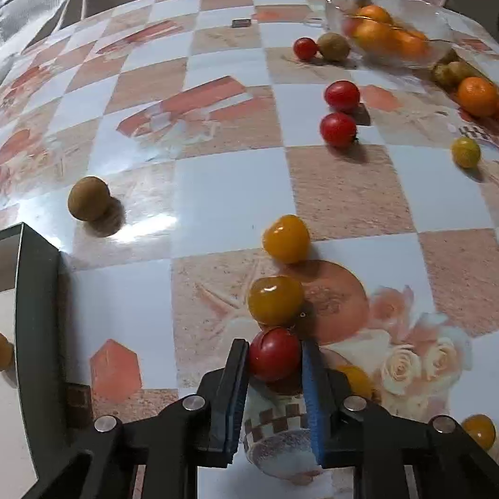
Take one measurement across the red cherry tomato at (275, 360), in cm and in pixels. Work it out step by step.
Physical size ~ 2.2 cm
Edges: (275, 327), (275, 381)
Apparent size = 381 - 327 = 54 px
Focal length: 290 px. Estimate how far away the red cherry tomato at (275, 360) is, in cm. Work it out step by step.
Depth = focal length * physical size / apparent size = 290 * 2.2 / 54 = 11.8 cm
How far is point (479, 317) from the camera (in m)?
0.135
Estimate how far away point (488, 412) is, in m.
0.118
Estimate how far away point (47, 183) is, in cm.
15.8
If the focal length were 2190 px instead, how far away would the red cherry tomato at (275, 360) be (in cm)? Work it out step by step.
Depth = focal length * physical size / apparent size = 2190 * 2.2 / 54 = 89.2 cm
